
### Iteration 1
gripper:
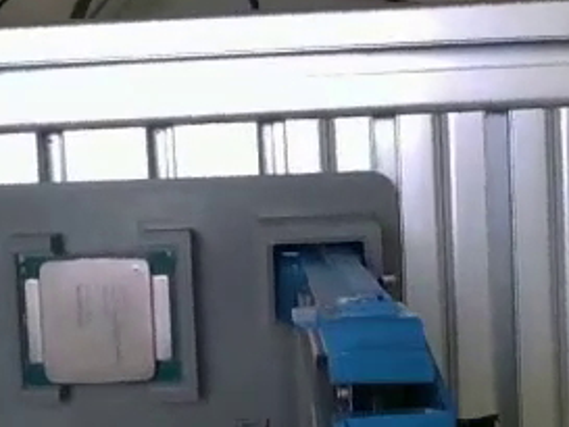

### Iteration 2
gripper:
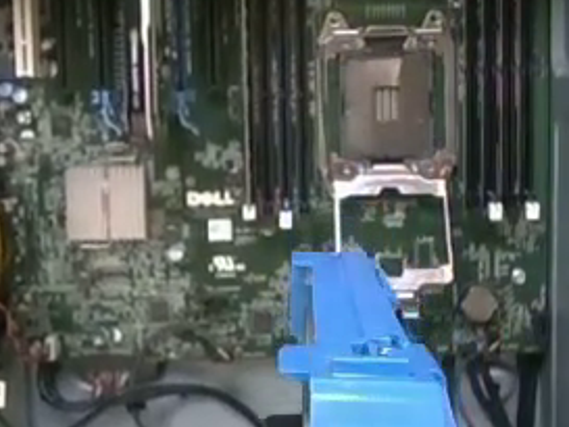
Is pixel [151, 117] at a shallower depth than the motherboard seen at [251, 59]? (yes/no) yes
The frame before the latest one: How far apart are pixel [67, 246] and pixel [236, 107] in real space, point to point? Roughly 7.8 cm.
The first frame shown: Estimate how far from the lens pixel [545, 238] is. Somewhere near 29.9 cm.
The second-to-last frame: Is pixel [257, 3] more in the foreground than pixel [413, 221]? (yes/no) no
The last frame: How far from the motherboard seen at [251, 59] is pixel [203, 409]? ~20.9 cm
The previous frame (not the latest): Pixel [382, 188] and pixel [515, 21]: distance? Best guess: 7.8 cm.
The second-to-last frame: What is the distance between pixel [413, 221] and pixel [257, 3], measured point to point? Around 81.3 cm.
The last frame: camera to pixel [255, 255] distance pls Roughly 47.6 cm.
